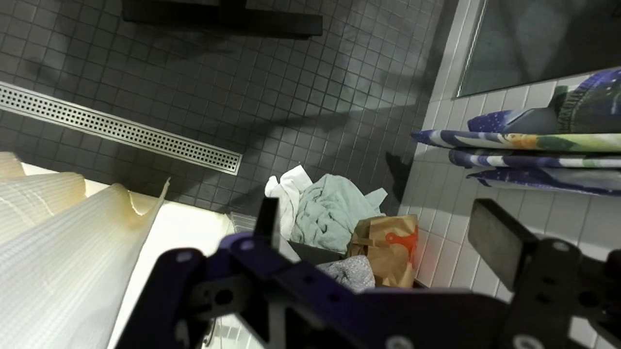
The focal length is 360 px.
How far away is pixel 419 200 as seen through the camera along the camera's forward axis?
122.8 cm

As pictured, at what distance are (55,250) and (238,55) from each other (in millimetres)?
810

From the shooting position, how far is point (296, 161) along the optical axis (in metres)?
1.226

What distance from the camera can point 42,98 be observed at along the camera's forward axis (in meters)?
1.026

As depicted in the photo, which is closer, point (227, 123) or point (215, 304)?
point (215, 304)

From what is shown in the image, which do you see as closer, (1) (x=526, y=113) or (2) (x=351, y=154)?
(1) (x=526, y=113)

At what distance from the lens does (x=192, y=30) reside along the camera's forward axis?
3.642 feet

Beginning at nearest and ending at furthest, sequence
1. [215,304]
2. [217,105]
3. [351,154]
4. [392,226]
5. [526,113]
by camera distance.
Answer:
[215,304]
[526,113]
[392,226]
[217,105]
[351,154]

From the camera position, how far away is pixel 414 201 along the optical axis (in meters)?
1.251

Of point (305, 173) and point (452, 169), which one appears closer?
point (452, 169)

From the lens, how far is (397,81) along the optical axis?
1.306 metres

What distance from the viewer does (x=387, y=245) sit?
1.031 metres

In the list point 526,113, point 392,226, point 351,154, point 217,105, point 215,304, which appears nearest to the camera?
point 215,304

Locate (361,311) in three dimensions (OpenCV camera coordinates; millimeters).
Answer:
(11, 30, 78)

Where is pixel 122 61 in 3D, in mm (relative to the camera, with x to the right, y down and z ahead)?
(-564, -339, 1069)

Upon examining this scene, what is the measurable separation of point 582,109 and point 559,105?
0.243ft

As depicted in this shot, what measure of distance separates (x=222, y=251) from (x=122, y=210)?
0.978 meters

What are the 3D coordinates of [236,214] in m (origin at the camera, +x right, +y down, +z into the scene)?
(-0.247, 0.133, 1.182)

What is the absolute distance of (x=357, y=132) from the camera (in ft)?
4.189

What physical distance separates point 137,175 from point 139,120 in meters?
0.171

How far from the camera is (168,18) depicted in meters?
1.058

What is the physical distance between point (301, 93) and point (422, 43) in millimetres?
508

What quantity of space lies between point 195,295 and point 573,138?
0.686 meters
